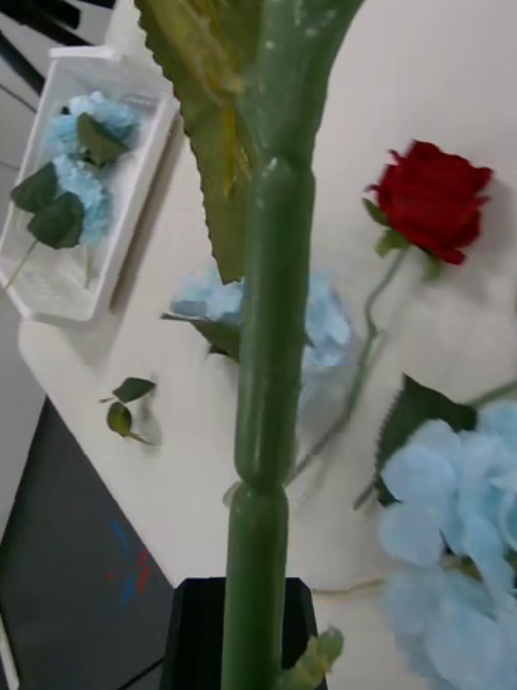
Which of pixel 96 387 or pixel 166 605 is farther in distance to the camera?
pixel 166 605

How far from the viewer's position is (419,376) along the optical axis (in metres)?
0.414

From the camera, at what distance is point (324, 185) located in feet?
1.681

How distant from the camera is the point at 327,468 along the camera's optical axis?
0.465 metres

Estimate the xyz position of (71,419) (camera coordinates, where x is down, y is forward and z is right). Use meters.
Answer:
(0.116, 0.848, -0.293)

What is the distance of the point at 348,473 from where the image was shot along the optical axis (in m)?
0.449

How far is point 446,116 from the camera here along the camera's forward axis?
1.397ft

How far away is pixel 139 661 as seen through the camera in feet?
6.128

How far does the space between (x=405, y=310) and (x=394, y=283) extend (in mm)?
26

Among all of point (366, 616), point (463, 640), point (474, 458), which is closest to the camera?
point (463, 640)

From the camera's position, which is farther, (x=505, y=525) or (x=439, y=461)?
(x=439, y=461)

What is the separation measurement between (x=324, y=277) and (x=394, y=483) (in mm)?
225

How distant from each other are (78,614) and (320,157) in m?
2.279

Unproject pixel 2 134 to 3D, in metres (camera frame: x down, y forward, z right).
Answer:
(-0.864, 2.146, -1.051)

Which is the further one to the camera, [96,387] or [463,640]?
[96,387]

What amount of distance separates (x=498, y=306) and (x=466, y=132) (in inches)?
5.43

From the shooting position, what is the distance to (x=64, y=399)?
2.873ft

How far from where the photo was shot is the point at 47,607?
96.64 inches

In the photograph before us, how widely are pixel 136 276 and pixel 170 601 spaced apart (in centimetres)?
140.3

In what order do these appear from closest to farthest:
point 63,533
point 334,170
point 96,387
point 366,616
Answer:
point 366,616
point 334,170
point 96,387
point 63,533

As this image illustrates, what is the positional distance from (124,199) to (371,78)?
43.7 centimetres

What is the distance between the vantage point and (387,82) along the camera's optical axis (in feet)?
1.554

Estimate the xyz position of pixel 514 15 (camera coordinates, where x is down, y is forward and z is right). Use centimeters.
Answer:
(-24.0, 39.4, 18.7)
